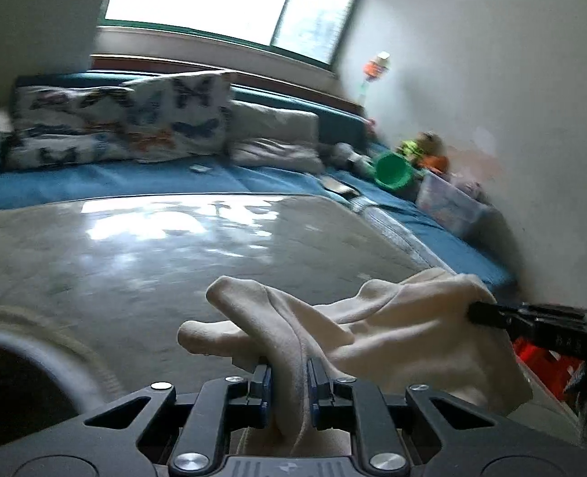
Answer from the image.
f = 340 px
**Question:** How much distance separates the camera from the cream-white garment @ <379, 327>?
**Answer:** 0.20 m

**Question:** Find the distance between the point at <419, 127> and the cream-white garment @ <379, 327>.
**Answer:** 2.35 m

**Question:** i need the depth for the point at <12, 364>
**Answer:** 0.18 m

**Question:** What's the distance from my viewpoint to the green bucket @ <392, 169>?
**Answer:** 2.07 m

**Question:** I'm checking: the glossy grey table @ <130, 259> further than 0.15 m from the camera?
**Answer:** yes

**Question:** What is the depth value of the point at <81, 88>?
**Answer:** 1.27 m

**Question:** Estimate the camera's range to the point at <168, 104>.
**Answer:** 1.51 m

